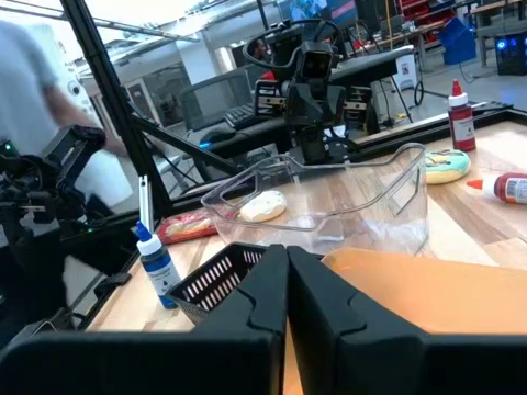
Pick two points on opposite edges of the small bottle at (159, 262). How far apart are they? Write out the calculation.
True size ≈ 3.4 cm
Edge pixels: (145, 270), (171, 257)
Size in pixels = √((171 − 145)² + (270 − 257)²) = 29 px
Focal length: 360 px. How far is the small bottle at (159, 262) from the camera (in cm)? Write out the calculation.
Depth = focal length × true size / size in pixels = 360 × 3.4 / 29 = 42.2 cm
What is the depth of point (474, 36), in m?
4.87
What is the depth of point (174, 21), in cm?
447.2
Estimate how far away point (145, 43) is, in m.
4.53
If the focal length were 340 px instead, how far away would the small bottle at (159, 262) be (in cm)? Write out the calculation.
Depth = focal length × true size / size in pixels = 340 × 3.4 / 29 = 39.9 cm
